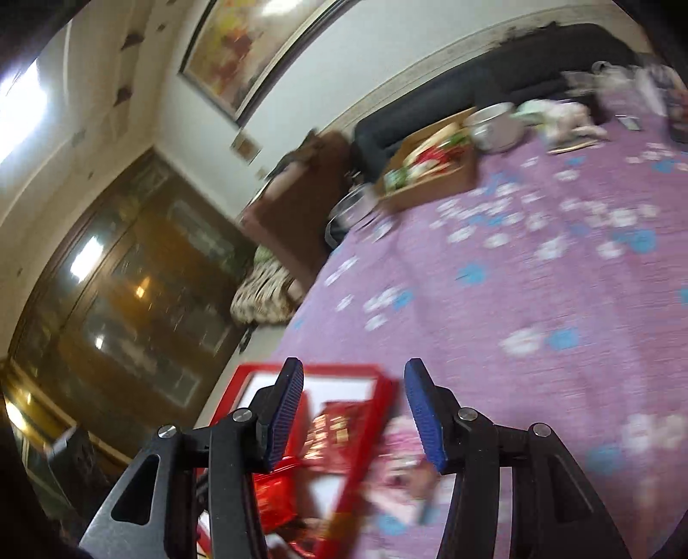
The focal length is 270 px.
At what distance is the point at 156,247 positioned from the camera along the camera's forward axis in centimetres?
239.7

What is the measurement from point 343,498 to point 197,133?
3108 millimetres

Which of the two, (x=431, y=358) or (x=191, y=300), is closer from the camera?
(x=431, y=358)

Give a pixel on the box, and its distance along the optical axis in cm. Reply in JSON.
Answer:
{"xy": [370, 434], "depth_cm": 18.5}

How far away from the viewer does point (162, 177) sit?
242.7cm

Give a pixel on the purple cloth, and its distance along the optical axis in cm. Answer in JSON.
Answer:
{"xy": [516, 279], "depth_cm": 19.8}

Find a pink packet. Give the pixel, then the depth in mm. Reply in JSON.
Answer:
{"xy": [404, 456], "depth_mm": 148}

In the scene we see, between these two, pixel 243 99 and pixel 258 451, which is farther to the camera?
pixel 243 99

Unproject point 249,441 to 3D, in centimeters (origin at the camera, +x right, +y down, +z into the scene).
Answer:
(-3.1, 4.5, 6.8)

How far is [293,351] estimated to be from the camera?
1.203ft

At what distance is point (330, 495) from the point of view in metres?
0.176

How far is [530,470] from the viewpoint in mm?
49

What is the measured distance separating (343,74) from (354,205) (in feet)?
5.097

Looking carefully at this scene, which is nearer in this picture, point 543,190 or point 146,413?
point 543,190

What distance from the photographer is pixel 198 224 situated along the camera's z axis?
2756 millimetres

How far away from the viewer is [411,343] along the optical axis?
0.239m

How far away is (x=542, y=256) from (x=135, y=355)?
3.260 meters

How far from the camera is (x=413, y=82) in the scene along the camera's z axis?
1.161 metres

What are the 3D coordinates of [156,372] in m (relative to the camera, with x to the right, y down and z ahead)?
(-2.161, 0.845, 2.270)

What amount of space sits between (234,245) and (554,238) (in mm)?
3375
